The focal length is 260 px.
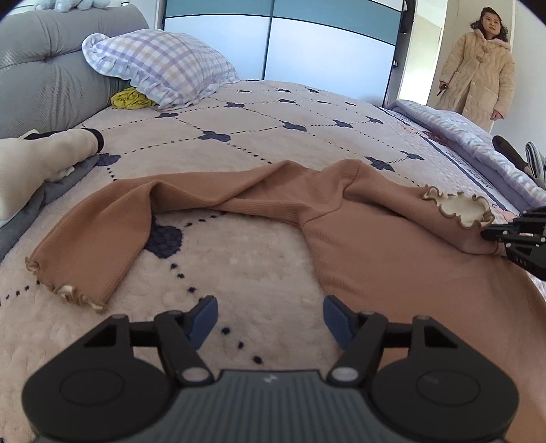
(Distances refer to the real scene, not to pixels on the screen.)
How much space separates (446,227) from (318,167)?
208 mm

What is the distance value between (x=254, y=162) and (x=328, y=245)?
0.196 m

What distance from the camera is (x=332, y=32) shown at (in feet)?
3.965

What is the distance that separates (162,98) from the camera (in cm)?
55.6

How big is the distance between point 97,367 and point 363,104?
133.3 cm

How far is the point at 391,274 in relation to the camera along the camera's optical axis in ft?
0.650

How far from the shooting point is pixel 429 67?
188.7 centimetres

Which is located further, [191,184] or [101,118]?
[101,118]

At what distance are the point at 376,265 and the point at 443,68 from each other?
2.067 m

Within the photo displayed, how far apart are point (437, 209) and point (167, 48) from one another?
0.760m

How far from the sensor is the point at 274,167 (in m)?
0.288

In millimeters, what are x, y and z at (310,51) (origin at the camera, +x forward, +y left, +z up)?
(1312, -260, 1227)

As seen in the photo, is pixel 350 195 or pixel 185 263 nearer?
pixel 185 263

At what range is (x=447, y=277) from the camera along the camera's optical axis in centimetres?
20.5

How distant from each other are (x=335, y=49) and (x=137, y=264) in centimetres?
176.5

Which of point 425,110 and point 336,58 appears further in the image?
point 336,58

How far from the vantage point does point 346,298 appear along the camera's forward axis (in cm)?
17.7

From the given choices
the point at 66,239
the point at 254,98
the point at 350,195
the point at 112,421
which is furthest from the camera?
the point at 254,98

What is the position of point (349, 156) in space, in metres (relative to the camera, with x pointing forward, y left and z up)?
(0.439, -0.147, 0.155)

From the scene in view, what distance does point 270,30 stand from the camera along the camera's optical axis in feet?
4.013

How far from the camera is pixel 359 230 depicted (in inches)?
9.29

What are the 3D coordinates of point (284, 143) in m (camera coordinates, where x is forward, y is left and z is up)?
(0.440, -0.026, 0.175)

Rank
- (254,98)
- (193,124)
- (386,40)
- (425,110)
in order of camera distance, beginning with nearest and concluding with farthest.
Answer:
(193,124)
(254,98)
(425,110)
(386,40)
